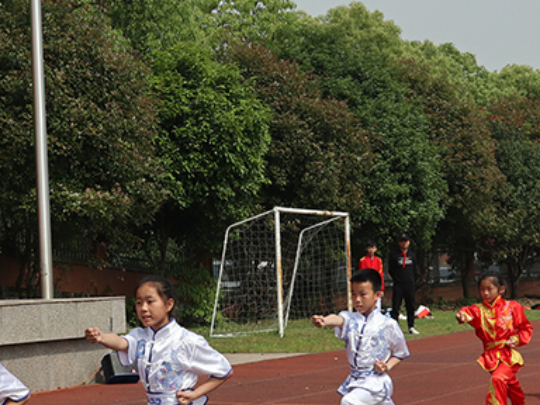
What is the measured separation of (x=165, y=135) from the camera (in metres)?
21.6

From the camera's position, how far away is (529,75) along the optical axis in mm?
54878

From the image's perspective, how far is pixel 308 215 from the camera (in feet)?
82.7

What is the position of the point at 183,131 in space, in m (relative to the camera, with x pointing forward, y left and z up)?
(21.71, 1.70, 1.38)

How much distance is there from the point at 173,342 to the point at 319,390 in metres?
7.18

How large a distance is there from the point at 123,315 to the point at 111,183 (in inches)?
166

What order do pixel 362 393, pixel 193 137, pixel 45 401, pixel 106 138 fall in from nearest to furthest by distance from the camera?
pixel 362 393
pixel 45 401
pixel 106 138
pixel 193 137

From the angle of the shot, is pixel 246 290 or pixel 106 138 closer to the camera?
pixel 106 138

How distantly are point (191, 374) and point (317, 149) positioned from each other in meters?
19.3

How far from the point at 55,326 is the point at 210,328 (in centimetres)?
855

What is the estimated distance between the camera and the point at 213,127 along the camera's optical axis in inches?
860

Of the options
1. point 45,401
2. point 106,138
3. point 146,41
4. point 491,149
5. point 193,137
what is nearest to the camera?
point 45,401

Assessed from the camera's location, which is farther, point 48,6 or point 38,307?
point 48,6

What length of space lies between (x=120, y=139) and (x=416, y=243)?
13.9m

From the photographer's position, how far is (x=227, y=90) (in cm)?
2261

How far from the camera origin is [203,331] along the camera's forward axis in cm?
2264

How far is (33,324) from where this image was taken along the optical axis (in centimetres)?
1354

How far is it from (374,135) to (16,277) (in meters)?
10.2

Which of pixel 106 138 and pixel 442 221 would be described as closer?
pixel 106 138

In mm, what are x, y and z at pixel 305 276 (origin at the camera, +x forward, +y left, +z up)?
(24532, -787, -1638)

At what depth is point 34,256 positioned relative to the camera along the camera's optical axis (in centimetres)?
2173

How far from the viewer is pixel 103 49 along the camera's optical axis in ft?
61.5

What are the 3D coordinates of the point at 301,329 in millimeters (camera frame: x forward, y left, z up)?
(22347, -638, -2576)
